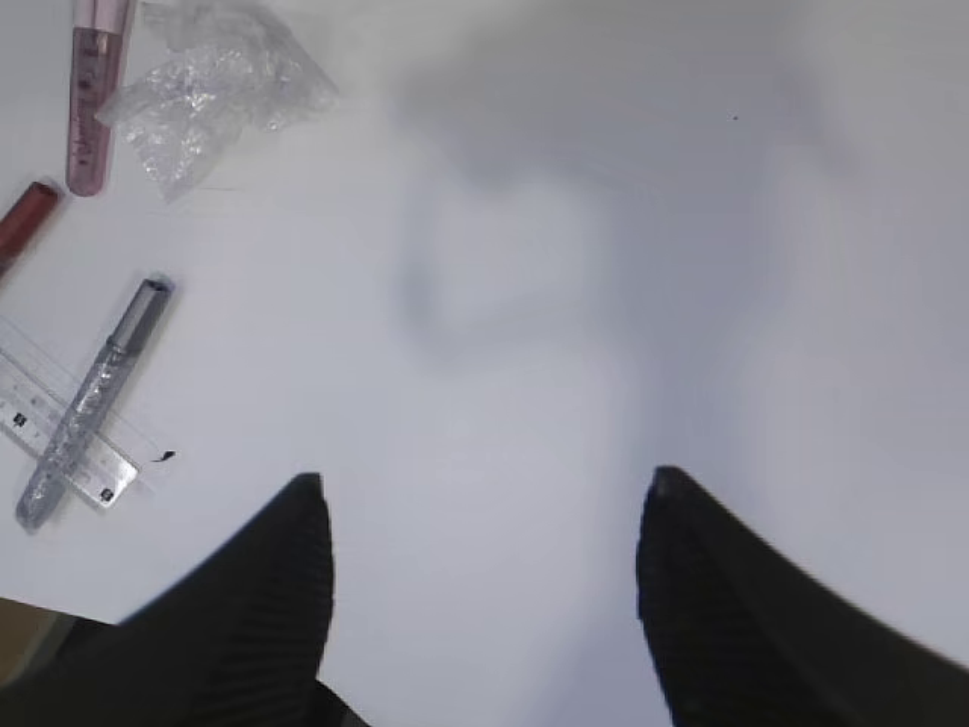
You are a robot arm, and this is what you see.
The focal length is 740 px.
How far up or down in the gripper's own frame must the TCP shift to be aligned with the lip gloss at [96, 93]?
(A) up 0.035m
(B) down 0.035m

A

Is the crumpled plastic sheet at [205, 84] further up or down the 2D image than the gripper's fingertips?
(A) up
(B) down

A

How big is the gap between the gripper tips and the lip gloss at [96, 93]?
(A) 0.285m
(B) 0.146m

A

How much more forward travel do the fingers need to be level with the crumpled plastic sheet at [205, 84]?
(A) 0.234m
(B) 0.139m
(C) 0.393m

A

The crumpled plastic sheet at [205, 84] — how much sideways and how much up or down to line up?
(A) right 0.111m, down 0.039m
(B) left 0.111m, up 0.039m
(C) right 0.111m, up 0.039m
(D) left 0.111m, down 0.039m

B

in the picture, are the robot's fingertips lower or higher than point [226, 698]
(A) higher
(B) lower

A

